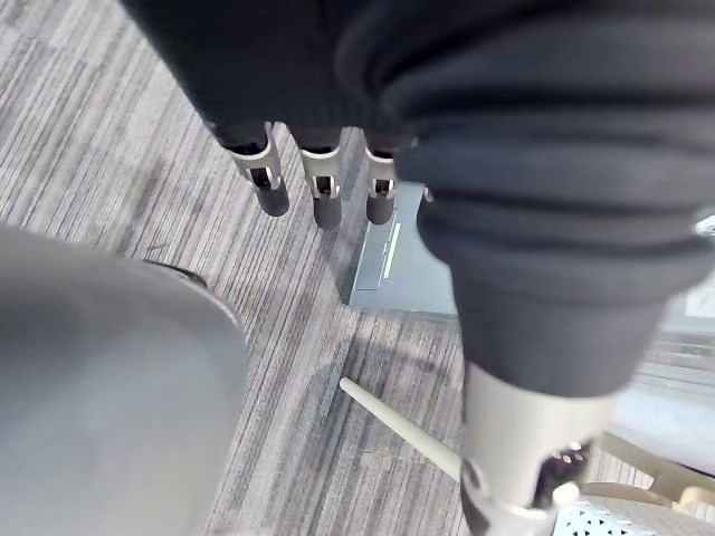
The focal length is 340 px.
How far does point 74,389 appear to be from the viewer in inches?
2.81

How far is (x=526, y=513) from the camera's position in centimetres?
6.0

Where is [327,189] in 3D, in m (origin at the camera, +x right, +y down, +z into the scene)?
(-0.017, -0.041, 0.156)

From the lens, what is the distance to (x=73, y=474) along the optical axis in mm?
68

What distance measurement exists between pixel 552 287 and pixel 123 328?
9.9cm

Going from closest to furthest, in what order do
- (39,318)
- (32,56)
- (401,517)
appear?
(39,318) → (32,56) → (401,517)

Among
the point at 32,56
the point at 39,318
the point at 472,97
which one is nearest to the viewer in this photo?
the point at 472,97

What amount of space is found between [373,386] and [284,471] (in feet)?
0.713

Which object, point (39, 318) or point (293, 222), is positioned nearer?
point (39, 318)

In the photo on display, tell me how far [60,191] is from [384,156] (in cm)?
55.3

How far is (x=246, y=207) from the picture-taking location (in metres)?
0.572

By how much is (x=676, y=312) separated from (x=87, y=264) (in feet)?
0.939

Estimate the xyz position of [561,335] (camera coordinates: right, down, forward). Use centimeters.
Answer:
(2.7, 0.8, 4.6)

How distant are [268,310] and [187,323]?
47.9 cm

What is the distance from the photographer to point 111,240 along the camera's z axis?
0.489 meters

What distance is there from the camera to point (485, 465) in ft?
0.200

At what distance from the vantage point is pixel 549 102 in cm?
4.0

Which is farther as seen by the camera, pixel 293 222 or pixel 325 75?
pixel 293 222

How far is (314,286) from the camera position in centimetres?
62.3

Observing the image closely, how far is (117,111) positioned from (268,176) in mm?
518

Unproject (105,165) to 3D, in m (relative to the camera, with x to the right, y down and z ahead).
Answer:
(-0.377, -0.164, 0.488)

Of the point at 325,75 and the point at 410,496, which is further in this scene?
the point at 410,496

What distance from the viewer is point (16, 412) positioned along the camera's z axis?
0.204 ft
